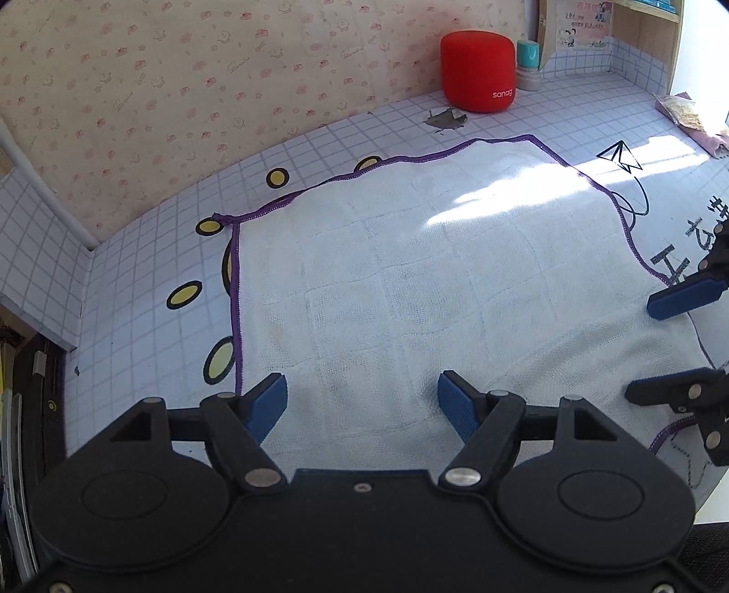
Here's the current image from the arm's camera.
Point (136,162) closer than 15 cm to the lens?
no
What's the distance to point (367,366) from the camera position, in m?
0.18 m
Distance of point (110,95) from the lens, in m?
0.20 m
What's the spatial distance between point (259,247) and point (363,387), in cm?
13 cm
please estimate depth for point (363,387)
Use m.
0.17 m
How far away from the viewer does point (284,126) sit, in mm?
311 mm
